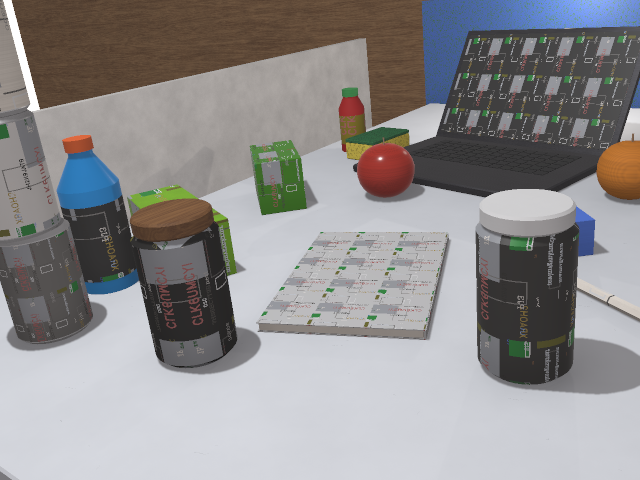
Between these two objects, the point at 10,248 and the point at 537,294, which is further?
the point at 10,248

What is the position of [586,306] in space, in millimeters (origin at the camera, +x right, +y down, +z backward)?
(244, 61, -592)

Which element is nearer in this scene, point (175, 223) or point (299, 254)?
point (175, 223)

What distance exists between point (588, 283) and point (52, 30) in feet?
17.29

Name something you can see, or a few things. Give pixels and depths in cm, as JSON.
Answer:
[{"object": "bottle", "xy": [351, 115], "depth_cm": 119.3}, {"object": "can", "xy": [45, 286], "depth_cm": 60.9}]

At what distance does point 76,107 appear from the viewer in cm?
105.3

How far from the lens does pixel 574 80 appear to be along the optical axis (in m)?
1.05

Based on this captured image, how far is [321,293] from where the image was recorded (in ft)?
2.13

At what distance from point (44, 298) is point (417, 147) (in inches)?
28.74

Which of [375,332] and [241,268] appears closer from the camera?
[375,332]

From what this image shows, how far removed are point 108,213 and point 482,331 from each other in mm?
422

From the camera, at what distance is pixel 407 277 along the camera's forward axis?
66.4cm

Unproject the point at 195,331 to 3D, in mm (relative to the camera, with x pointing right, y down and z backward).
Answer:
(-105, 77, -544)

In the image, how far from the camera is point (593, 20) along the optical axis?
51.59 inches

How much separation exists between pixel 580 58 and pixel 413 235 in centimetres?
50.8

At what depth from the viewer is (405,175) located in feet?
2.98

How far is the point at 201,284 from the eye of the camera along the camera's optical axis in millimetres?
534

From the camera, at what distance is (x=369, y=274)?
680 mm
